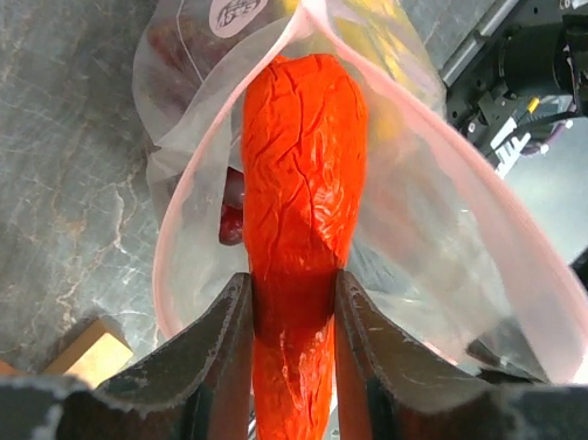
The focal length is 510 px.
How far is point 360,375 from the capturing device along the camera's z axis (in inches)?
3.04

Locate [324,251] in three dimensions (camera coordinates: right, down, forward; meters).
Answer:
(0.008, 0.008, 0.135)

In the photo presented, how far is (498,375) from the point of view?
121 mm

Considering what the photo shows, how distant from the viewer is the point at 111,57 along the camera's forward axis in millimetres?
303

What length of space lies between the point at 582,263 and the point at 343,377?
0.261 feet

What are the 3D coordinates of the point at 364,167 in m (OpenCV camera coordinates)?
(0.019, -0.014, 0.138)

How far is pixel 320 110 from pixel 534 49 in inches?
14.73

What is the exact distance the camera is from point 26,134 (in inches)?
11.32

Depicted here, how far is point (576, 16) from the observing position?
14.85 inches

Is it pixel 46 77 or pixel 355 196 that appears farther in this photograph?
pixel 46 77

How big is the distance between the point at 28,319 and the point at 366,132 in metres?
0.262

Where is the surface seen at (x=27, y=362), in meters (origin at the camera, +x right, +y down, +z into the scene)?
(-0.164, 0.088, 0.312)

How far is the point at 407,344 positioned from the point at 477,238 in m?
0.040

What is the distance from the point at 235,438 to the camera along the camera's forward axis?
9.4 centimetres

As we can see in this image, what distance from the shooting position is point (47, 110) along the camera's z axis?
0.291 meters

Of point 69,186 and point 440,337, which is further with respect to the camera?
point 69,186

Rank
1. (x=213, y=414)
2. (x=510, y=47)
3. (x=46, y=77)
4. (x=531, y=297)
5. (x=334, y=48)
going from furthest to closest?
(x=510, y=47)
(x=46, y=77)
(x=334, y=48)
(x=531, y=297)
(x=213, y=414)

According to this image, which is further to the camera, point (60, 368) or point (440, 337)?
point (60, 368)

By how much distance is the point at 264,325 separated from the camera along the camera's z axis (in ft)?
0.462

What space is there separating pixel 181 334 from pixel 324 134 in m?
0.061

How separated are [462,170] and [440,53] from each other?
354mm

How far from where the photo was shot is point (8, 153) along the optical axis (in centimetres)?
28.5

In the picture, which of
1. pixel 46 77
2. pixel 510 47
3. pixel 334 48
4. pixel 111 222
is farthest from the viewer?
pixel 510 47
